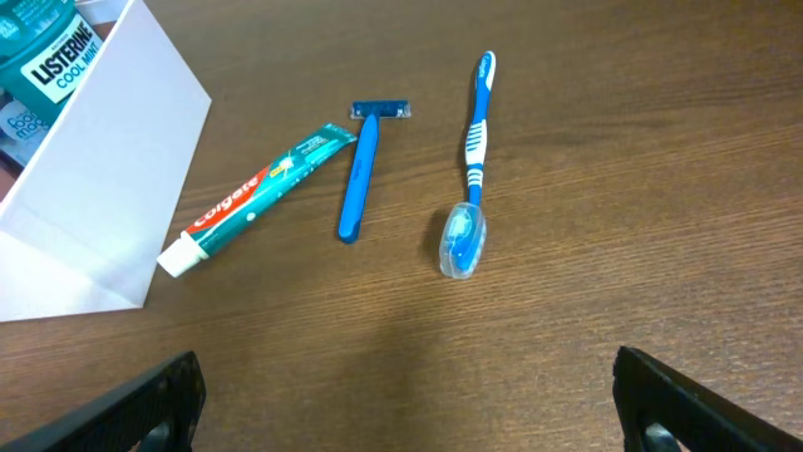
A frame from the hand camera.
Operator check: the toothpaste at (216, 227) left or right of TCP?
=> Looks like left.
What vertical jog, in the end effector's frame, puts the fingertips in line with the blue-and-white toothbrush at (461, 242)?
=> Move the gripper 23 mm down.
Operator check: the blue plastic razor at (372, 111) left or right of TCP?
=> Looks like left.
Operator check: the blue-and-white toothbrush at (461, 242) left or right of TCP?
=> Looks like right.
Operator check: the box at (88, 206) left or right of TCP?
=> Looks like left.
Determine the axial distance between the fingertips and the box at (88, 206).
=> Approximately 124 mm.
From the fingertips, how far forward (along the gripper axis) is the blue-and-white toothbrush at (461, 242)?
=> 112 mm more.
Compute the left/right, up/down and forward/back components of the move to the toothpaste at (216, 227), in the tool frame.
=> The hand-frame displacement from the fingertips to the toothpaste at (216, 227) is 110 mm left, 32 mm down and 148 mm forward.
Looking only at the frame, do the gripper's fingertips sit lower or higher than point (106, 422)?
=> In the frame, the gripper's fingertips appear higher than point (106, 422).
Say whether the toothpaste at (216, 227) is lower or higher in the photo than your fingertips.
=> In the photo, the toothpaste at (216, 227) appears higher than the fingertips.
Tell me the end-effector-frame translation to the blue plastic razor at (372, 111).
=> Move the gripper 20 mm left, 24 mm up and 228 mm forward.
